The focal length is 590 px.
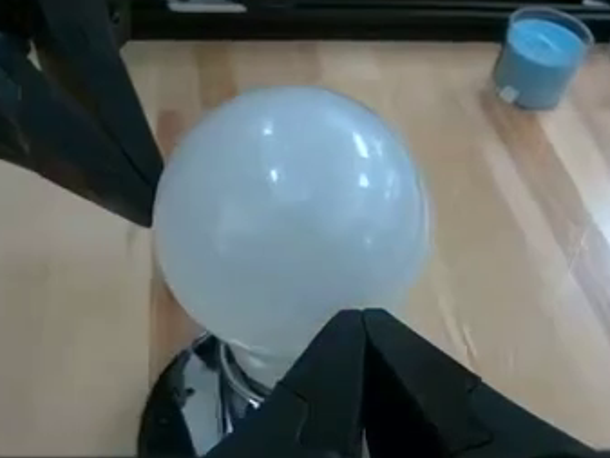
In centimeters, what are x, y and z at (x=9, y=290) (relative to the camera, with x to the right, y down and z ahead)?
(-12.6, 2.6, 25.5)

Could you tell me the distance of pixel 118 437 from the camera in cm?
21.8

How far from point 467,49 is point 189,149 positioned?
327mm

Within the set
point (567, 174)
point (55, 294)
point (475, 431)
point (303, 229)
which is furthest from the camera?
point (567, 174)

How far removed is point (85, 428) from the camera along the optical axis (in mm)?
219

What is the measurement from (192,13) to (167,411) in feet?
0.836

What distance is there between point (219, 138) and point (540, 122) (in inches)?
11.41

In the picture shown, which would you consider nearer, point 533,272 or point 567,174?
point 533,272

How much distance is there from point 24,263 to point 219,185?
7.12 inches

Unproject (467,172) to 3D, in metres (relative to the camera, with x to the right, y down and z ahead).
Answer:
(0.090, -0.031, 0.326)

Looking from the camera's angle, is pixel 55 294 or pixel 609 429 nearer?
pixel 609 429

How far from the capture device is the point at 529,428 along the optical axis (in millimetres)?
63

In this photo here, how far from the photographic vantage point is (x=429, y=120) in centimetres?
35.2

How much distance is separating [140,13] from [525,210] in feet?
0.847

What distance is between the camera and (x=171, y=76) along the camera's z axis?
0.358 meters

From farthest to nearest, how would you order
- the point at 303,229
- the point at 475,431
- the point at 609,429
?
the point at 609,429 → the point at 303,229 → the point at 475,431

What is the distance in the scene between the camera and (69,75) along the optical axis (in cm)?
13.8

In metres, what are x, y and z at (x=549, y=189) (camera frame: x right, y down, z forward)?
(0.135, -0.022, 0.322)

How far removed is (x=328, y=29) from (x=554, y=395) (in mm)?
266

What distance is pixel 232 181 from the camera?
12.0cm

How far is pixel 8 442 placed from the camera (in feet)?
0.702

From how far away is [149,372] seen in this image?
0.236 m

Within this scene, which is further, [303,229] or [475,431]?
[303,229]
